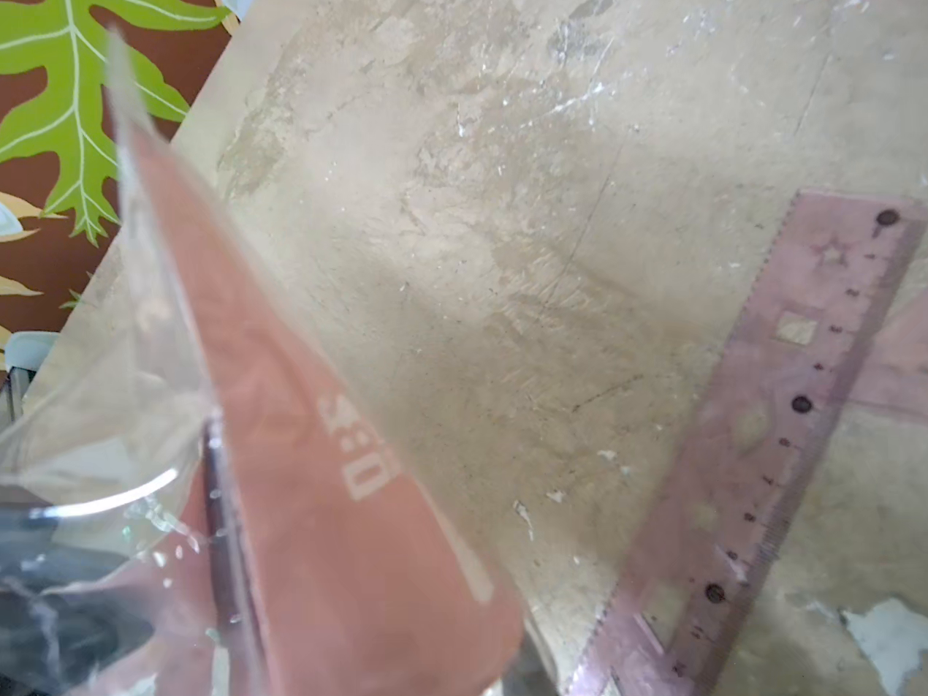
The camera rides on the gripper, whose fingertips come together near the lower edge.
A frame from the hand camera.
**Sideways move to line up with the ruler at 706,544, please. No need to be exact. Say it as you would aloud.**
right: seven centimetres

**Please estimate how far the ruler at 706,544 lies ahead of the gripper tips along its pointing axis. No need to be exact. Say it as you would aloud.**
four centimetres

